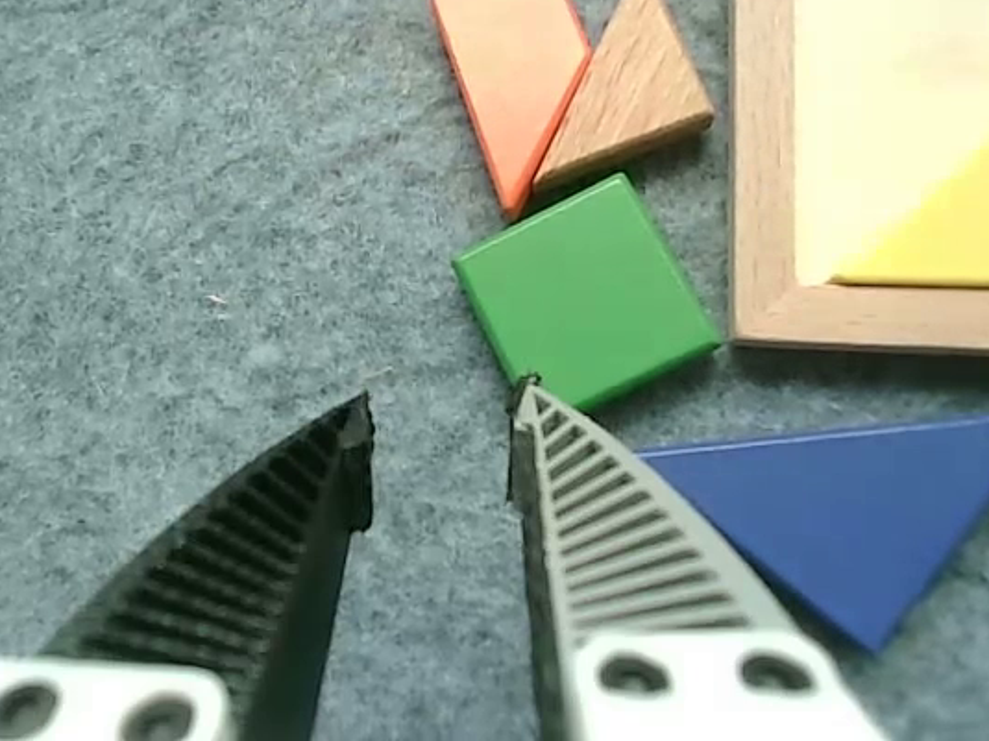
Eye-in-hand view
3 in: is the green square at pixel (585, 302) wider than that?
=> no
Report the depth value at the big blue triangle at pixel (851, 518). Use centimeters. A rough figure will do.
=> Approximately 13 cm.
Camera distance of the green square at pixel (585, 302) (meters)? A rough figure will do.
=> Its depth is about 0.15 m.
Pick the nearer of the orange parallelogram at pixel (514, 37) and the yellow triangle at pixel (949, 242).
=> The yellow triangle sits closer.
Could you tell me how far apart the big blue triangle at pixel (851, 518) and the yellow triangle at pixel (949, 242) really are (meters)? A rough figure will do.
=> Approximately 0.05 m.
